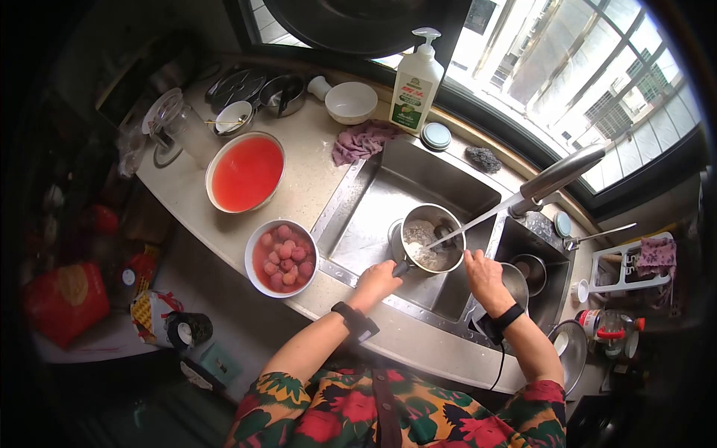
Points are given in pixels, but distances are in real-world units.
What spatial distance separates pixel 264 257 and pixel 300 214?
0.133 metres

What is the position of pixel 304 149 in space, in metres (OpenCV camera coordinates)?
(-0.157, -0.187, 0.548)

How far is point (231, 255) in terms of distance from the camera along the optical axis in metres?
0.462

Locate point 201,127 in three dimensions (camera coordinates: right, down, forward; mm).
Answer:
(-420, -244, 433)

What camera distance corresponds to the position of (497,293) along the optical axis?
0.359 m

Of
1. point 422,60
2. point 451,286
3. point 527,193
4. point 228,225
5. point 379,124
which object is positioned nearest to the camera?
point 527,193

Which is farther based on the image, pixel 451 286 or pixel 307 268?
pixel 451 286

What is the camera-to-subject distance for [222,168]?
43.0cm

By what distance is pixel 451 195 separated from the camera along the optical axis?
2.404 feet

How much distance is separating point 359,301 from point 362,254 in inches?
12.11

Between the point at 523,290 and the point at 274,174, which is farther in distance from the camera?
the point at 523,290

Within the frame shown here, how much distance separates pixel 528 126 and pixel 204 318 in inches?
72.72

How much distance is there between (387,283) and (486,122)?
542 millimetres

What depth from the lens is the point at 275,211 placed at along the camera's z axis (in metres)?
0.505

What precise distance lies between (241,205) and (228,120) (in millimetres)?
317

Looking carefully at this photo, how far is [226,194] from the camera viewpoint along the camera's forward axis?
42.6cm

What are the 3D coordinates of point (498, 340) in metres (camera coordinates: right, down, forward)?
(0.252, 0.224, 0.343)

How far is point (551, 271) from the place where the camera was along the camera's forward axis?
0.571 metres

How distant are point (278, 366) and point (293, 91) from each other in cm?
67.2

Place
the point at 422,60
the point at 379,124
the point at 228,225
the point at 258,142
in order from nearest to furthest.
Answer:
the point at 422,60 < the point at 258,142 < the point at 228,225 < the point at 379,124

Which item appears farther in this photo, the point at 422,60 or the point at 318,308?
the point at 318,308

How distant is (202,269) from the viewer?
1014mm

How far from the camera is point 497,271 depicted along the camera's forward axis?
15.17 inches
